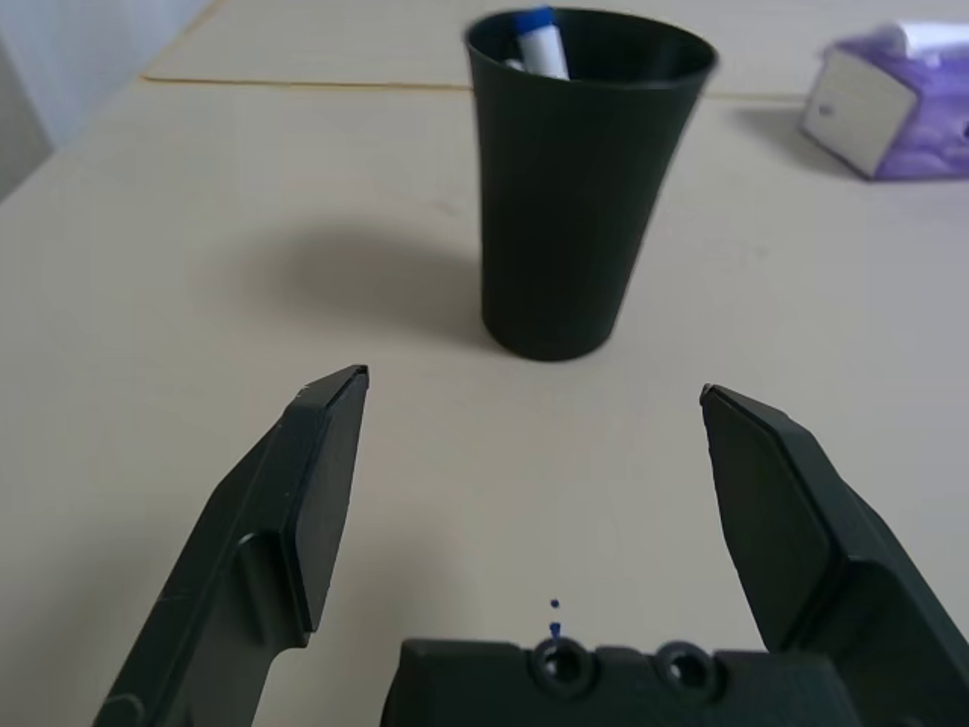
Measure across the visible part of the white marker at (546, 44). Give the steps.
Actual span ≈ 1.4 cm
Edges: (522, 50), (560, 42)
Span in pixels = √((560 - 522)² + (50 - 42)²) = 39 px
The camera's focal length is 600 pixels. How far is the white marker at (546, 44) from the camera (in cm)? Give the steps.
Depth = focal length × actual span / span in pixels = 600 × 1.4 / 39 = 21.5 cm
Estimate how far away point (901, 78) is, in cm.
36.0
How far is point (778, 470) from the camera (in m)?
0.09
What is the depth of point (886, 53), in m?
0.38
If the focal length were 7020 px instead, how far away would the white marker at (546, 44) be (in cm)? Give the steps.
Depth = focal length × actual span / span in pixels = 7020 × 1.4 / 39 = 252.0 cm
